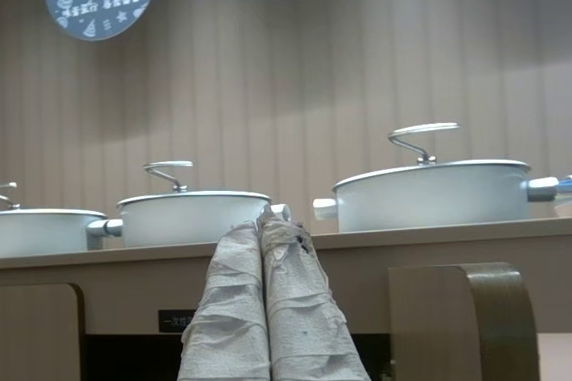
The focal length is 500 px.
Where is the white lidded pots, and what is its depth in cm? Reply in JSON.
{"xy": [192, 216], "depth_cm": 95.8}
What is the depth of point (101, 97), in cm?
146.1
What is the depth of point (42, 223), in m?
1.086
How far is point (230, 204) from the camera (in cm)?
96.6
